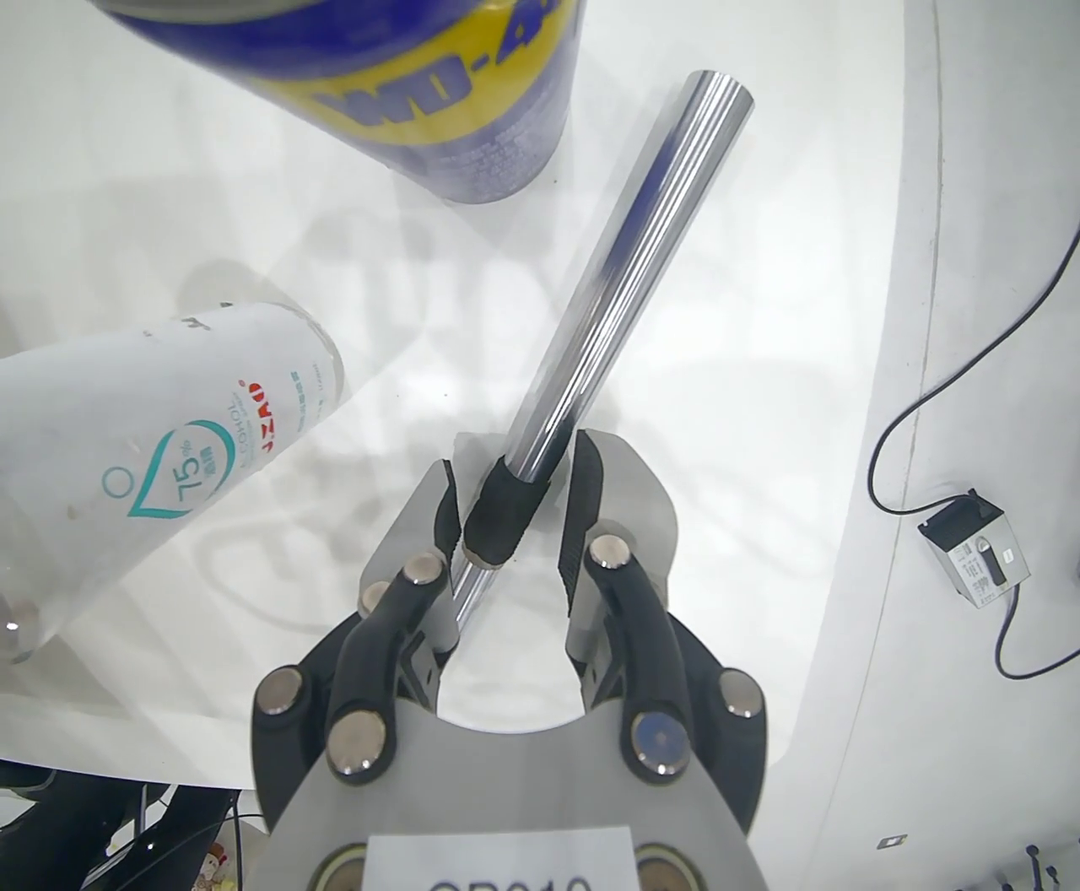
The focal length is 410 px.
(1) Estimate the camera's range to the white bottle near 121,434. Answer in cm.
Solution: 6.0 centimeters
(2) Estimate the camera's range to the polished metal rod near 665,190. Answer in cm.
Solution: 9.1 centimeters
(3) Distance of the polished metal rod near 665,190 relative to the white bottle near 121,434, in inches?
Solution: 4.5 inches
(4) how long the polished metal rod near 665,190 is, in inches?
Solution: 4.3 inches
